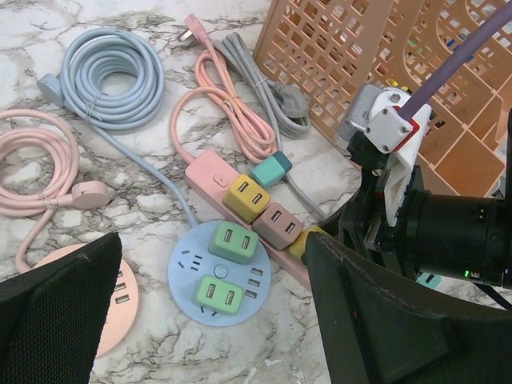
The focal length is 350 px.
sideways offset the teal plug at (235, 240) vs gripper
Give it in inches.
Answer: 0.5 inches right.
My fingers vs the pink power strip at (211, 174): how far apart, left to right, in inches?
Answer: 0.5 inches left.
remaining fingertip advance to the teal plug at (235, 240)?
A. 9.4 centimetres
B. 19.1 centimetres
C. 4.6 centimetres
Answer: A
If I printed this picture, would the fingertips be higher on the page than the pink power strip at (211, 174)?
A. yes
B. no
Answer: B
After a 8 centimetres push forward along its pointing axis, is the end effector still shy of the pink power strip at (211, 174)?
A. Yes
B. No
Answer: A
